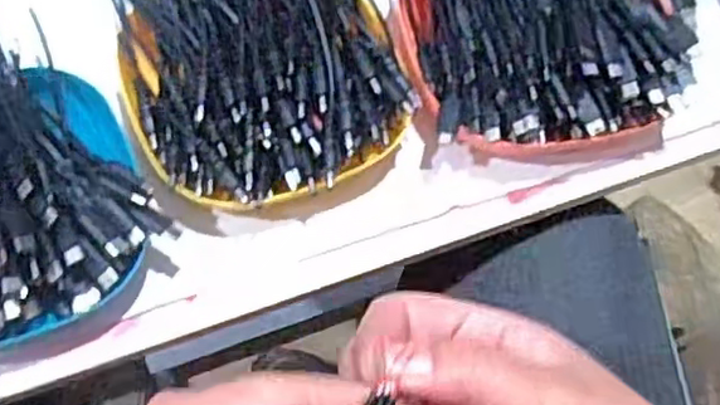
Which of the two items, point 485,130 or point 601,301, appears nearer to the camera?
point 485,130

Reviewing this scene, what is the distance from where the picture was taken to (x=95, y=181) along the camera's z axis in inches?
13.83

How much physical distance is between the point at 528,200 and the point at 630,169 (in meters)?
0.057

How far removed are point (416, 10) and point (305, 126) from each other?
10.0 centimetres

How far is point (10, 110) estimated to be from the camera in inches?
13.91

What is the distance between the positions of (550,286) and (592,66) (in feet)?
0.421

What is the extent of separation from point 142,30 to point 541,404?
260mm

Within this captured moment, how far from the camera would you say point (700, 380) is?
775mm

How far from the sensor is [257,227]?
1.309 ft

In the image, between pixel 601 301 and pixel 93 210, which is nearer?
pixel 93 210

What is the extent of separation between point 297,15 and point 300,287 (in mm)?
135

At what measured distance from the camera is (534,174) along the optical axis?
436 mm

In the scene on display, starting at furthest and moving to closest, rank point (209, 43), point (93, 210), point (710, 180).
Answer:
point (710, 180), point (209, 43), point (93, 210)

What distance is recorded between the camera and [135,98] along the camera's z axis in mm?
386

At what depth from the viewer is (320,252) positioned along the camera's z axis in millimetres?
398

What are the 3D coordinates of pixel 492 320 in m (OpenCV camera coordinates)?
(0.047, 0.043, 0.310)

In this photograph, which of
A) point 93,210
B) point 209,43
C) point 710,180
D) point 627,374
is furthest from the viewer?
point 710,180

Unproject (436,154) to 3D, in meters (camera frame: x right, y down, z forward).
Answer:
(0.037, -0.026, 0.430)

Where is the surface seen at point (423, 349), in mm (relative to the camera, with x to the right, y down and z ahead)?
(19, 48, 273)

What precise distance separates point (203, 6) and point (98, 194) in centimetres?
11.4

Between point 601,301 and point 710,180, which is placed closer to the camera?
point 601,301

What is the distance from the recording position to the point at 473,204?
424 millimetres

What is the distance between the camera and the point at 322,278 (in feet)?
1.302
